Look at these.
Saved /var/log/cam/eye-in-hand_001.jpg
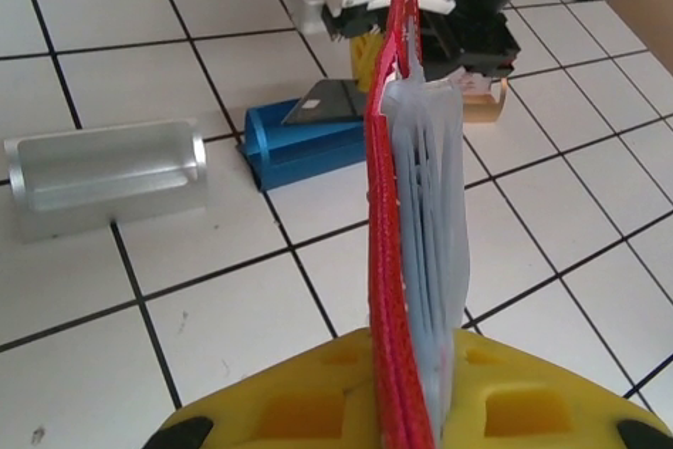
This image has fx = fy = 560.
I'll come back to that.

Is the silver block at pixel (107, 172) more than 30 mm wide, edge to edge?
Yes
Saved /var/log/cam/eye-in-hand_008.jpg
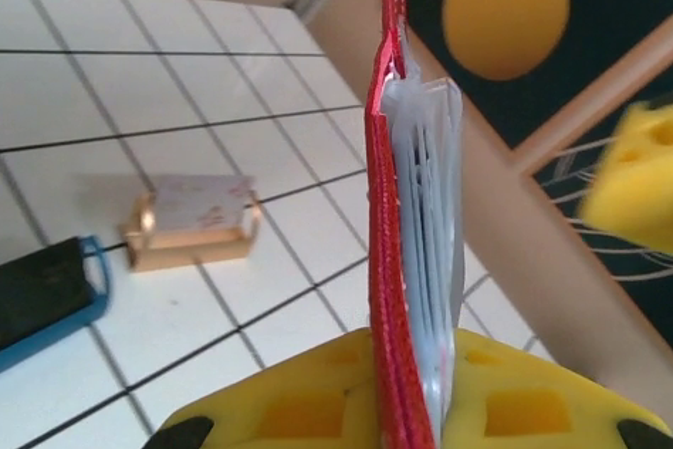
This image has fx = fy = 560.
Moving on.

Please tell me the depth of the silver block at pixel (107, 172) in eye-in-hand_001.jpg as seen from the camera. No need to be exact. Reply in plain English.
It's roughly 342 mm from the lens.
